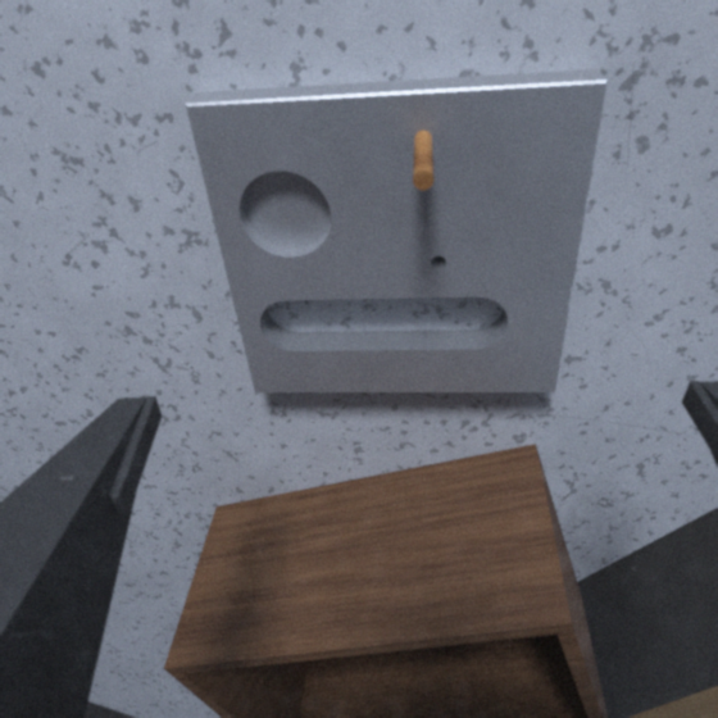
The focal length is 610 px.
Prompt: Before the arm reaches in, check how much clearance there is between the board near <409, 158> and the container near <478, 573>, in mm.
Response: ~32 millimetres

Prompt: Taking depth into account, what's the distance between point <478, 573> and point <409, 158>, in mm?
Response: ~120 millimetres

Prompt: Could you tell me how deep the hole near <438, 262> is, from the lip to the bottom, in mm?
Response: ~6 millimetres

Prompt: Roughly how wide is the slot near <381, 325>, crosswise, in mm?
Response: ~18 millimetres

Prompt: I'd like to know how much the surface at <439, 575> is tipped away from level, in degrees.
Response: ~90°

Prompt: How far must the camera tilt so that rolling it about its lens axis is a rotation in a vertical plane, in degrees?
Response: ~51°

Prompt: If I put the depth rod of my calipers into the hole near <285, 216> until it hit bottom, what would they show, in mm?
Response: ~5 millimetres

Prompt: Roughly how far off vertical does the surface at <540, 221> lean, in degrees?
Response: ~90°

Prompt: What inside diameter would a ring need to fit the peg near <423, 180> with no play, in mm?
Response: ~4 millimetres

